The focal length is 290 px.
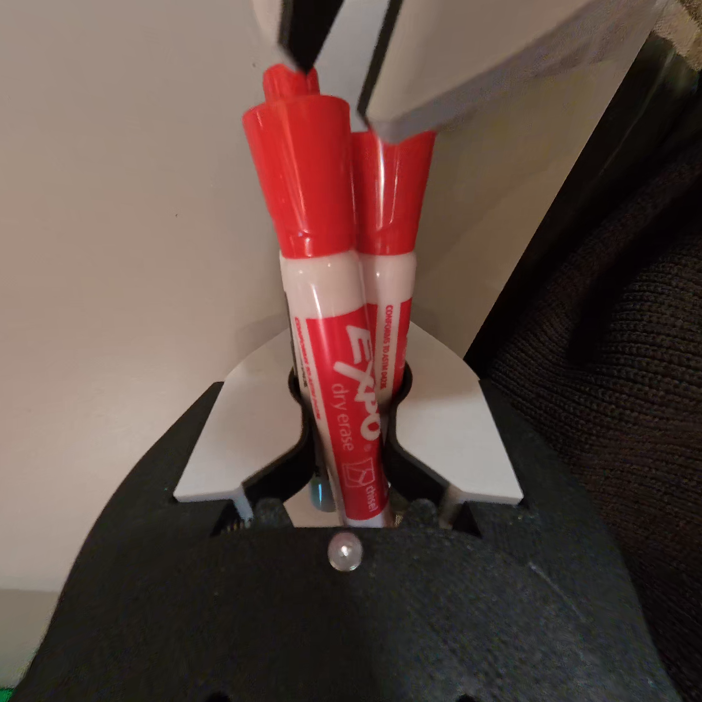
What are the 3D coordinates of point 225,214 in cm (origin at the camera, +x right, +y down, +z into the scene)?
(-5.4, -5.9, 12.7)

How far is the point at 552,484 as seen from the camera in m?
0.07

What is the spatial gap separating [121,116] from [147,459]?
0.420 ft

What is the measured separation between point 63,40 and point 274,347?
5.07 inches

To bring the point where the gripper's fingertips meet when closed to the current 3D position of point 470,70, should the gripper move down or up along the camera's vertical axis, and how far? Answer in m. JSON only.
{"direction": "up", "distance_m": 0.020}

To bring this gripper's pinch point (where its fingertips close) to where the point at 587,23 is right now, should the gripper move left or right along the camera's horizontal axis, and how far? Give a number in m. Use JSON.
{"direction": "right", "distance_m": 0.026}

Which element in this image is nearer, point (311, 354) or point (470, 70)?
point (470, 70)

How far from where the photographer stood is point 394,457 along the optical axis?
7.4cm

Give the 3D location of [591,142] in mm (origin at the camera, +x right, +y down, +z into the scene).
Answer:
(136, -119, 167)

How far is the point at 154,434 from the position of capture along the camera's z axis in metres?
0.15

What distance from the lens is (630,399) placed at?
148 millimetres

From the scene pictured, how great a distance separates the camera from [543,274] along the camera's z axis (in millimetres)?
181

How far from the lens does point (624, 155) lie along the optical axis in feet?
0.57

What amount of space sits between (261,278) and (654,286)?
0.20 m

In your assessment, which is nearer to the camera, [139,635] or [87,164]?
[139,635]

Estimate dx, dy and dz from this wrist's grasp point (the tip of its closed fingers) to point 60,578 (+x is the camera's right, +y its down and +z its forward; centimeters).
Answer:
(-16.2, 13.8, 2.2)

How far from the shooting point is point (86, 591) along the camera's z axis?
0.05m

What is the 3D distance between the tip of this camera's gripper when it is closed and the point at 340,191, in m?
0.10

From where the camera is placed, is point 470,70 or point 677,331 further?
point 677,331

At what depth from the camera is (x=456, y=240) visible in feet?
0.48

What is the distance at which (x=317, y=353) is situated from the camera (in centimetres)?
6.3

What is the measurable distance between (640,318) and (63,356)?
280 millimetres

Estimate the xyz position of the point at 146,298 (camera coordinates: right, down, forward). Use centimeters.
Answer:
(-9.1, -2.4, 13.2)

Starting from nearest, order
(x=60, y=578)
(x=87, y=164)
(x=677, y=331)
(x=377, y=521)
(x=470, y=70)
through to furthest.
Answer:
1. (x=470, y=70)
2. (x=377, y=521)
3. (x=87, y=164)
4. (x=677, y=331)
5. (x=60, y=578)

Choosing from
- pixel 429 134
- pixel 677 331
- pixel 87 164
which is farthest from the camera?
pixel 677 331

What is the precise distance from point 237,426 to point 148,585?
3.7cm
